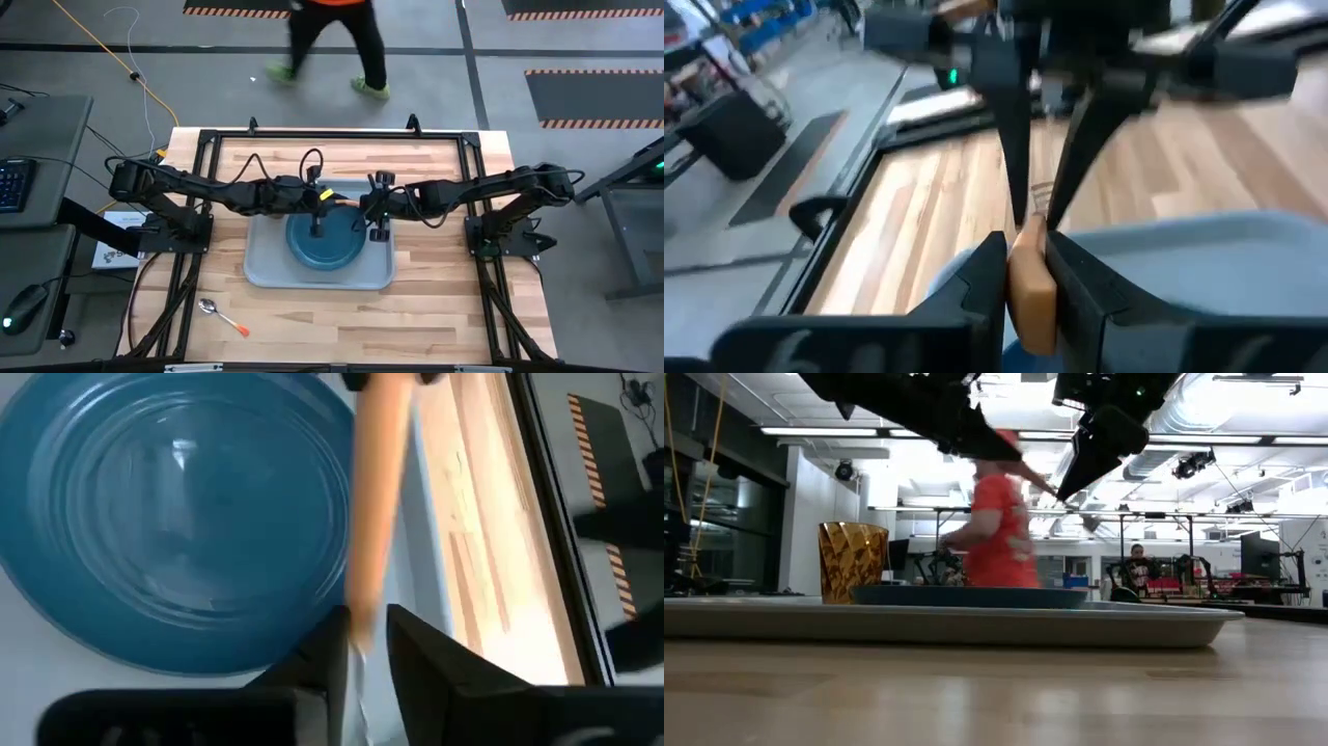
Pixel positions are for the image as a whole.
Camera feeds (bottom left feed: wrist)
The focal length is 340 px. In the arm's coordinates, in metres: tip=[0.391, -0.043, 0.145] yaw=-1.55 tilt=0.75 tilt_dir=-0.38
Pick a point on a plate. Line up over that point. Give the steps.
Plate: at (177, 518)
Spot straight below the gripper: (285, 644)
Gap right in the picture ≈ -0.080 m
Gap up in the picture ≈ 0.080 m
Picture right, in the arm's axes = (cos(yaw), sin(yaw)) = (cos(-1.55), sin(-1.55)) = (0.021, -1.000)
Picture up, in the arm's axes = (-sin(yaw), cos(yaw)) = (1.000, 0.021)
Move = gap right × picture right + gap up × picture up = -0.080 × (0.021, -1.000) + 0.080 × (1.000, 0.021) = (0.078, 0.082) m
New position = tip + move = (0.391, -0.043) + (0.078, 0.082) = (0.469, 0.039) m
Length of the move = √(0.078² + 0.082²) = 0.113 m
Lined up before the move (within 0.02 m)? 0.113 ≥ 0.02, so no
